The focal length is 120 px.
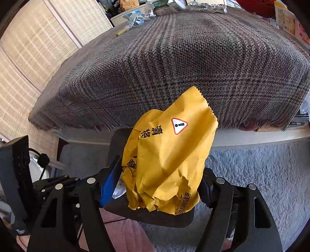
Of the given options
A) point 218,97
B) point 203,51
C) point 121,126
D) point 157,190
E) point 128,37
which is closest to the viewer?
point 157,190

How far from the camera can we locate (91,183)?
71 mm

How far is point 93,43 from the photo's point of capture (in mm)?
314

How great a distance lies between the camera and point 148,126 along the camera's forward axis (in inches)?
3.15

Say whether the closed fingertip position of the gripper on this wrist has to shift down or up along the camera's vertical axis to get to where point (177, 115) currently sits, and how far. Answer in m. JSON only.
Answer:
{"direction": "up", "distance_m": 0.044}

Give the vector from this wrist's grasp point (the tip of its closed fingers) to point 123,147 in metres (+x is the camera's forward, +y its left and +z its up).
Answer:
(0.121, 0.068, -0.007)

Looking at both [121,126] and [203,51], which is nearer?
[203,51]

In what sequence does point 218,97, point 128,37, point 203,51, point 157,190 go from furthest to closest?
1. point 128,37
2. point 218,97
3. point 203,51
4. point 157,190

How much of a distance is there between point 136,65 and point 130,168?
0.104 metres

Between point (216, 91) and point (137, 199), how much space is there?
14.5cm

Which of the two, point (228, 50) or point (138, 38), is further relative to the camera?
point (138, 38)

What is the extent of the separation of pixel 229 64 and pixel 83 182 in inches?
6.68

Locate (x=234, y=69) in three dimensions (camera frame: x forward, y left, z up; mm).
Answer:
(95, -86, 62)

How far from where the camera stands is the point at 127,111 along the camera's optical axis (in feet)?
0.652

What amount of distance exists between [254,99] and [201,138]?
13.4 centimetres

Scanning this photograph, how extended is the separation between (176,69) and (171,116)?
0.223 feet

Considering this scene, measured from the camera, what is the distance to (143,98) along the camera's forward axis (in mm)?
165

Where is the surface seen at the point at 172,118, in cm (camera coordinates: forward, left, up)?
(7.6, -1.2, 0.6)

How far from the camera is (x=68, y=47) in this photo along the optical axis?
55.9 cm

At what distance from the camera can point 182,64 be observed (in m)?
0.109

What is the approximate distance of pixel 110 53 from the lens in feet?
0.477

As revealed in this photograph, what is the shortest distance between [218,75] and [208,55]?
27 mm

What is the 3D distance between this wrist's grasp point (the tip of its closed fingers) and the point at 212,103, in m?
0.110

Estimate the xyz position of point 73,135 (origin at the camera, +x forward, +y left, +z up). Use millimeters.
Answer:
(607, 496, -46)

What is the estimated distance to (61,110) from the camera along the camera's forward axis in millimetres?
225

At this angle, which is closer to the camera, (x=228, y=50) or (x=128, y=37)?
(x=228, y=50)

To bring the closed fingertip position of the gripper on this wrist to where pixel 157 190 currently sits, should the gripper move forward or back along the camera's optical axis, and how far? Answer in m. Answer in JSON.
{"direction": "back", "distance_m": 0.062}
